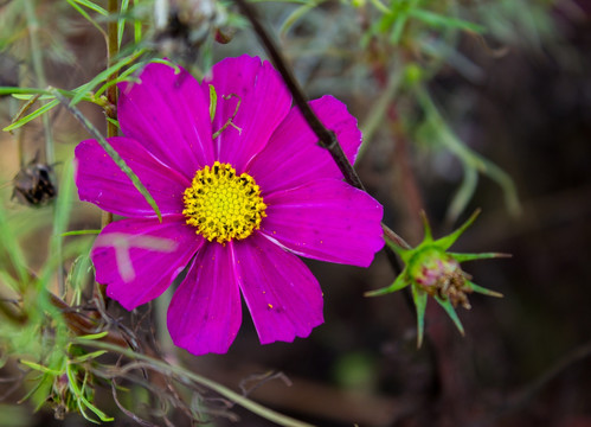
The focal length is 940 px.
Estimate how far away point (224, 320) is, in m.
0.19
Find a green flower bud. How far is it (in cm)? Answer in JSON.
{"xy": [437, 275], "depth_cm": 18.8}
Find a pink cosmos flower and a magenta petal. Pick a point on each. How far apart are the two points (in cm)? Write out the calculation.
Pink cosmos flower: pixel (225, 203), depth ≈ 19.7 cm
Magenta petal: pixel (326, 222), depth ≈ 19.3 cm
Difference across the image ≈ 2.1 cm
Depth difference = 19.7 − 19.3 = 0.4 cm
Distance = √(difference across the image² + depth difference²) = √(2.1² + 0.4²) = 2.1 cm
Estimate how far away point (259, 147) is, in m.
0.20
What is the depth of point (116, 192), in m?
0.19
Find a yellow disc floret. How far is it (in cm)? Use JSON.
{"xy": [223, 204], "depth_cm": 19.7}
